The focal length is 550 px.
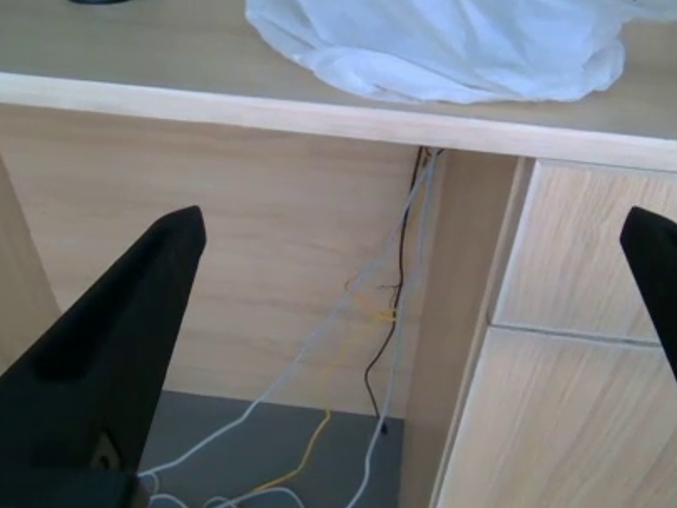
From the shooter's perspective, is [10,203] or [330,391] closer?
[10,203]

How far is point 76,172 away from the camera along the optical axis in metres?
0.91

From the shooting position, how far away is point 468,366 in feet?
1.32

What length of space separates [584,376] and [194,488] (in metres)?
0.90

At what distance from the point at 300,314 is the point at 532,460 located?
2.050ft

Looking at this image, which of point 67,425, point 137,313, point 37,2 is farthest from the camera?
point 37,2

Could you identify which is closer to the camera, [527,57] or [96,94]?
[527,57]

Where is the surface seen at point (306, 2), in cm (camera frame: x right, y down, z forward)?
(-1.9, -14.5, 31.2)

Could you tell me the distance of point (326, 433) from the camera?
44.07 inches

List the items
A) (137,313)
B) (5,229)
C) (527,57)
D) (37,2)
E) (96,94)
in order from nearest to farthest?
(137,313) → (527,57) → (96,94) → (37,2) → (5,229)

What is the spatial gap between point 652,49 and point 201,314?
2.958 feet

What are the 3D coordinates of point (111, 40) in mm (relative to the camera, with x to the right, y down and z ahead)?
(-146, -136, 353)

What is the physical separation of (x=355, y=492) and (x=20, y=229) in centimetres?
77.5

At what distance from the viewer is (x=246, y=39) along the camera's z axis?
362mm

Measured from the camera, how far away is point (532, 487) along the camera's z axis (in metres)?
0.47

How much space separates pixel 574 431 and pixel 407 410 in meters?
0.69

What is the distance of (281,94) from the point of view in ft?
0.93

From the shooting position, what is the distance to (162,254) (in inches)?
4.30

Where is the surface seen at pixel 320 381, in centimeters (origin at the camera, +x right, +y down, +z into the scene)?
(-4.0, 26.5, 112.3)

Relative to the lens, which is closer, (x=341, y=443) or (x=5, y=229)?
(x=5, y=229)

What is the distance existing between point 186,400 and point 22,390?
46.89 inches

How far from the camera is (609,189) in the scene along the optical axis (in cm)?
28.4

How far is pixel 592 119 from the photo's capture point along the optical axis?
0.27 meters
